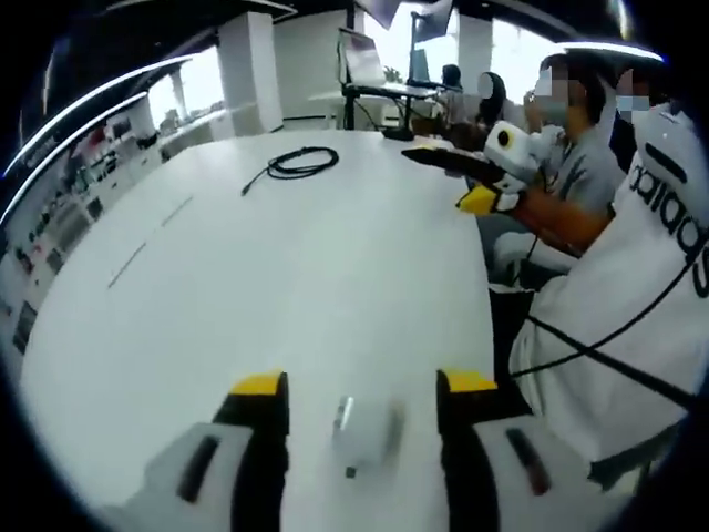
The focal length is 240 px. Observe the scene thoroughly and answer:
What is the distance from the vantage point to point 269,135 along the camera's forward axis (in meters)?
0.709

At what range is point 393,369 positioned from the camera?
7.09 inches

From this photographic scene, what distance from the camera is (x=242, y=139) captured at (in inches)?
29.20

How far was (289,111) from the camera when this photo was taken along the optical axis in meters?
4.163

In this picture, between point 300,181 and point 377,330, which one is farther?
point 300,181

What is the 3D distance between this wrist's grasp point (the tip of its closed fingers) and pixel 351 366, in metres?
0.069

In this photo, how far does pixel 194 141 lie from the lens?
204.1cm

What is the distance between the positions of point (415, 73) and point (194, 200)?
1.484 m

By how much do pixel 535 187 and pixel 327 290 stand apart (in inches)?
11.86

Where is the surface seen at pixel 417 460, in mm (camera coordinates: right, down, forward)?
(44, 147, 124)

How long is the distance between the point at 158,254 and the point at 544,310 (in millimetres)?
646

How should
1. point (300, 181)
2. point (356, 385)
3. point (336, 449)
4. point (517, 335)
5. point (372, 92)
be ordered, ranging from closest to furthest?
point (336, 449), point (356, 385), point (517, 335), point (300, 181), point (372, 92)

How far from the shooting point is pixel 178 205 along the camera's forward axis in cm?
39.9

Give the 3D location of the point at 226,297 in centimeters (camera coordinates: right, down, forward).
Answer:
(-15.0, 3.8, 23.2)

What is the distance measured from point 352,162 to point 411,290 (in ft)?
1.148

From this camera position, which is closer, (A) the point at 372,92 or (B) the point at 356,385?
(B) the point at 356,385

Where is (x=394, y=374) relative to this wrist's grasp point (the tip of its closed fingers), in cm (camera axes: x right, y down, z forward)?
(3.3, 4.1, 5.3)

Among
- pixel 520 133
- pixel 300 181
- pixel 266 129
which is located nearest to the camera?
pixel 520 133

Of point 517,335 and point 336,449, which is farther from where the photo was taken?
point 517,335

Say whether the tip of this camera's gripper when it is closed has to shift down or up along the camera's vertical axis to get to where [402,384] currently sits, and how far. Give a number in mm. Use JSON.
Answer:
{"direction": "down", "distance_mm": 48}

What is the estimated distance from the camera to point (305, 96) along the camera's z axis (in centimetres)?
387.7

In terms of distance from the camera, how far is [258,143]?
25.52 inches

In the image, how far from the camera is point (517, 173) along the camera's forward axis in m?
0.223

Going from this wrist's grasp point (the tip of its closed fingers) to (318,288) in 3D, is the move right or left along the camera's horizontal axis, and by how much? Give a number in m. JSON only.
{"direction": "left", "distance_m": 0.040}

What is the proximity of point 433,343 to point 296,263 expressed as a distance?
0.573 ft

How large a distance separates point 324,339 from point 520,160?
0.986 ft

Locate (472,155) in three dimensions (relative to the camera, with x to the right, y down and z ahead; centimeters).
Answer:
(15.0, -14.4, 25.7)
